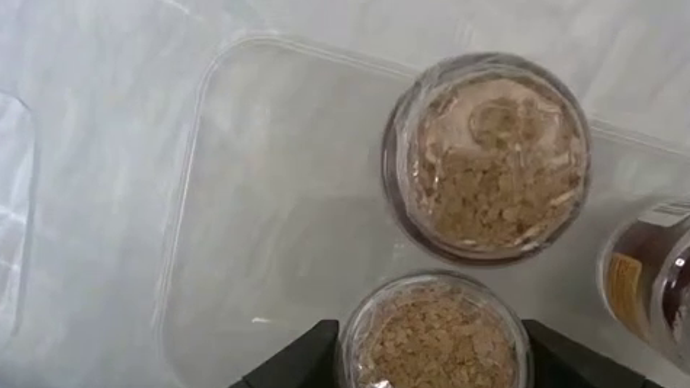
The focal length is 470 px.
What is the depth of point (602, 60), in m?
0.138
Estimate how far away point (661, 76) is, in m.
0.138
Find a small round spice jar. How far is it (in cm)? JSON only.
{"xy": [435, 377], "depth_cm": 8.3}
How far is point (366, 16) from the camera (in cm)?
14.0
